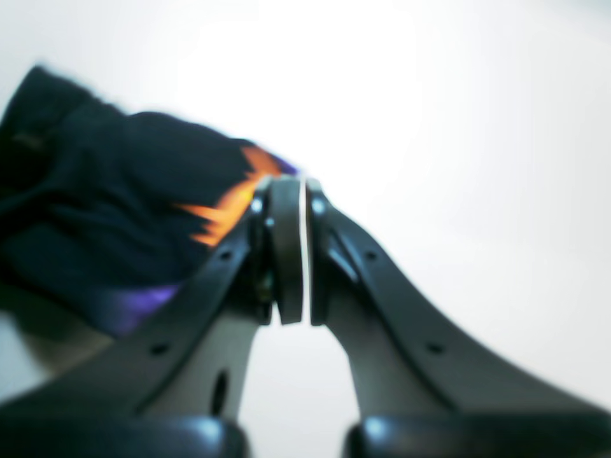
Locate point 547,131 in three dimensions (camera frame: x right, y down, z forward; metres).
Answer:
(0.226, -0.091, 0.328)

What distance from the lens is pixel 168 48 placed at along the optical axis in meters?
0.321

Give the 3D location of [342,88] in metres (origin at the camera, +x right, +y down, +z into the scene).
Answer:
(0.034, -0.130, 0.323)

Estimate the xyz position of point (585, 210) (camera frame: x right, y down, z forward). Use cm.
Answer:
(23.9, -1.6, 29.9)

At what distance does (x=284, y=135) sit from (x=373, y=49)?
140 mm

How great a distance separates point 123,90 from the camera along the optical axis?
29.6 cm

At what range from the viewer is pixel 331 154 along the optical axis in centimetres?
29.4

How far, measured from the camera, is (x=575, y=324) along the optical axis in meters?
0.259

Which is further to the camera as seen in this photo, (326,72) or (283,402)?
(326,72)

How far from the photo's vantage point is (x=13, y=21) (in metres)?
0.313

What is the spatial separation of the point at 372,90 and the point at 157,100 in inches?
7.58

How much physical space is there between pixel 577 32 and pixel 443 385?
50.8 centimetres

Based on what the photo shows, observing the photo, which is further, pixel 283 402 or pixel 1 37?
pixel 1 37

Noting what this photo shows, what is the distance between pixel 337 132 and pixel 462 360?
0.882 ft

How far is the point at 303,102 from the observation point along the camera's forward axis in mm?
312

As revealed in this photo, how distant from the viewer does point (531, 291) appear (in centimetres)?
26.5

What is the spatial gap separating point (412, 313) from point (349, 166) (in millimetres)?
235

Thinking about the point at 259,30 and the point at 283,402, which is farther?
the point at 259,30

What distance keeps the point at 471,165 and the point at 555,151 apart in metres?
0.088

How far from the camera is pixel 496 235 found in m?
0.280

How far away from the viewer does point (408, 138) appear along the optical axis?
309mm
